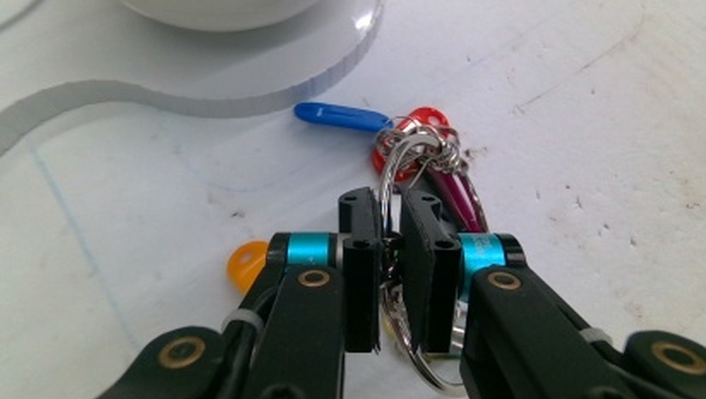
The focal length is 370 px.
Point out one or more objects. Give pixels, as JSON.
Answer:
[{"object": "key ring", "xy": [398, 158]}]

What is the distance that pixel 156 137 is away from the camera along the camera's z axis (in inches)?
6.90

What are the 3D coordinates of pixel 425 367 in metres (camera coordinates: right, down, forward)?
(0.027, 0.063, 0.139)

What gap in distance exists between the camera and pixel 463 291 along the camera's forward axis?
0.083 metres

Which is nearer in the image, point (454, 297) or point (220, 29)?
point (454, 297)

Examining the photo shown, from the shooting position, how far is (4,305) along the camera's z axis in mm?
147

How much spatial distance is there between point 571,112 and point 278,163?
0.157m

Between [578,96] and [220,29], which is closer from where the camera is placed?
[220,29]

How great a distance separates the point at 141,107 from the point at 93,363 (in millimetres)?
115

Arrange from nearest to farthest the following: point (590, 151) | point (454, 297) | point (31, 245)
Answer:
point (454, 297)
point (31, 245)
point (590, 151)

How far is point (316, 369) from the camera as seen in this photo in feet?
0.166

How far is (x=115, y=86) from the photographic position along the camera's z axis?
6.75 inches

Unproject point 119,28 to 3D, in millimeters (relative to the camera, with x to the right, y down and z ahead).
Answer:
(-112, -82, 177)

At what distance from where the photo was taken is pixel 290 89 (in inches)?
7.02

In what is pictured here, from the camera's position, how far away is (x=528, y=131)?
193mm

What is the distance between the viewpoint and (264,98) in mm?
177

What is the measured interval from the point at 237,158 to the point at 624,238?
18.9 centimetres

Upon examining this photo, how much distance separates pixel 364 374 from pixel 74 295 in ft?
0.402
